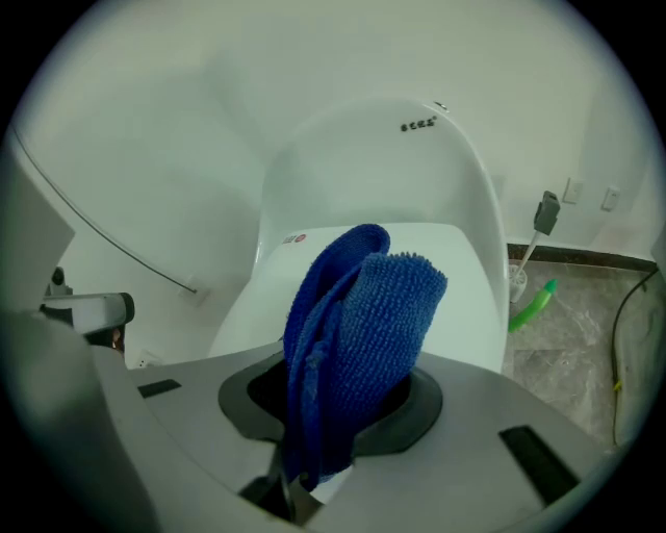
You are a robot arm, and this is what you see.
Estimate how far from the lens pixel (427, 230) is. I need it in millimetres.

Looks like 184 millimetres.

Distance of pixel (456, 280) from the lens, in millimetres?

Close to 138 millimetres.

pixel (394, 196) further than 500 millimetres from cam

No

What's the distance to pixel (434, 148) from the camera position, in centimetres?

Roughly 15.9 centimetres.

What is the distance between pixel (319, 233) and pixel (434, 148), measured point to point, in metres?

Roughly 0.212 metres.

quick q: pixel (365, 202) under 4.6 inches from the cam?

No

